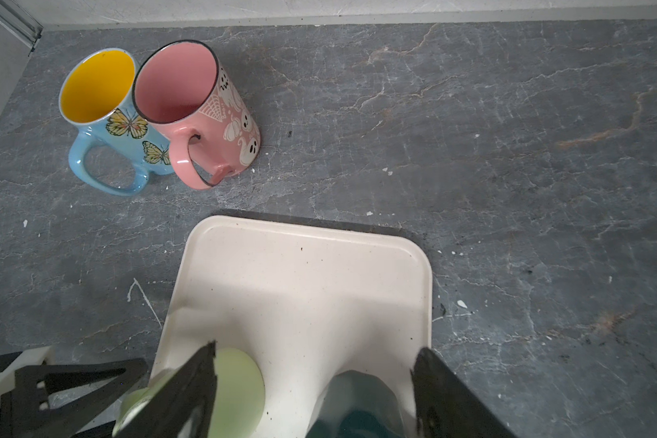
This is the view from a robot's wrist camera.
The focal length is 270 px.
the pink mug at [180, 73] camera range	0.28 m
depth reading for the blue butterfly mug at [97, 108]	0.30 m
the pink mug at [180, 73]–the blue butterfly mug at [97, 108] distance	0.11 m
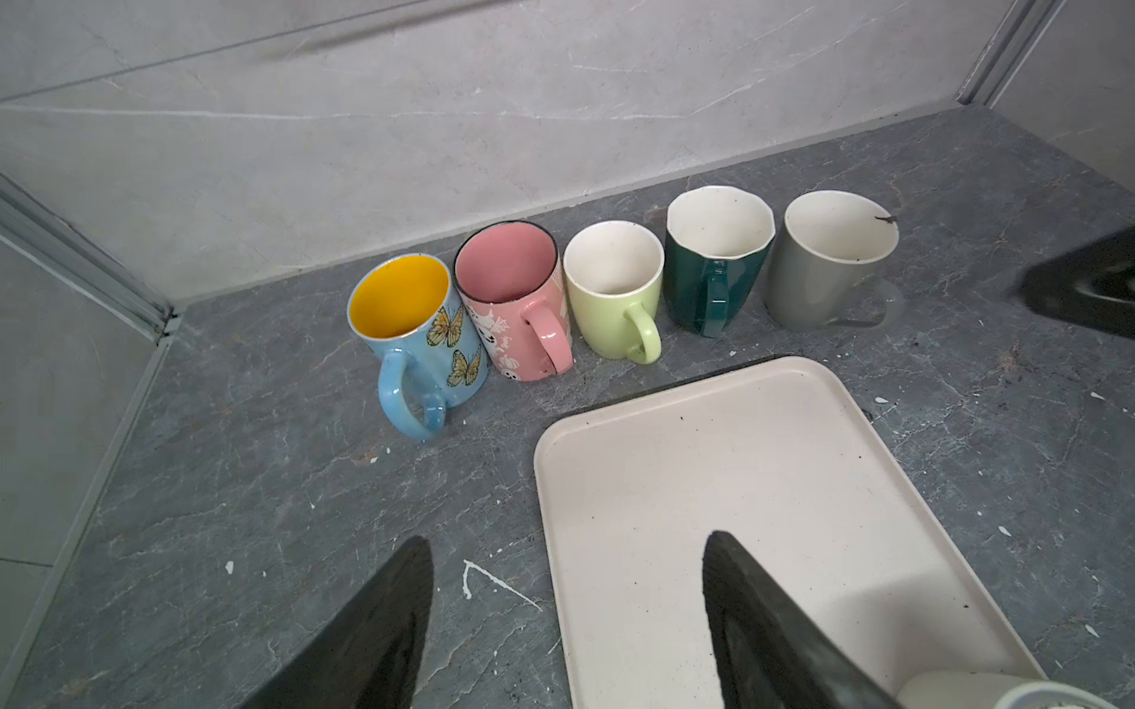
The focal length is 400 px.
the blue butterfly mug at [420, 367] camera range	0.32 m
depth reading for the pink mug at [506, 264]	0.36 m
the tray at [754, 454]–the blue butterfly mug at [420, 367] distance	0.28 m
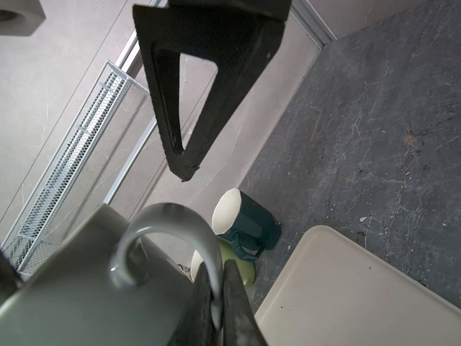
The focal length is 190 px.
the blue handle camera range	0.30 m
depth reading for the dark teal mug	0.32 m
the blue handle at [240, 253]–the dark teal mug at [244, 224] distance	0.04 m
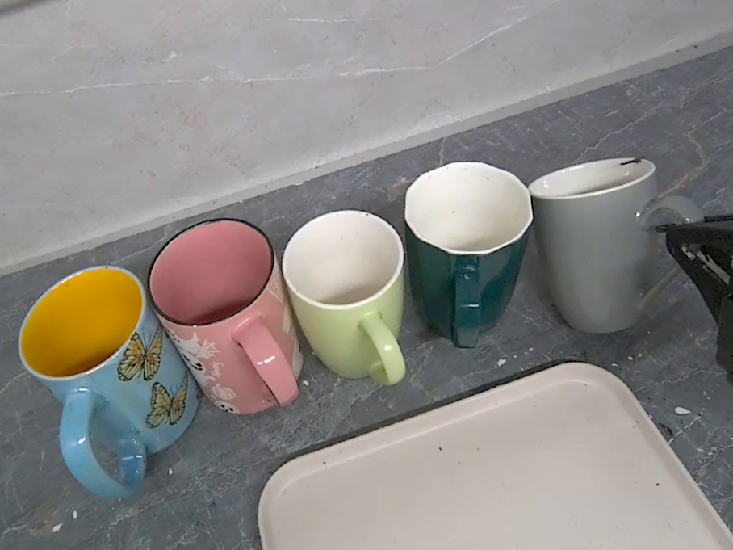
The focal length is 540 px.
the grey mug at [602, 209] camera range	0.35 m
depth reading for the tray	0.36 m
the pale green mug at [344, 256]–the tray at [538, 475] distance	0.19 m
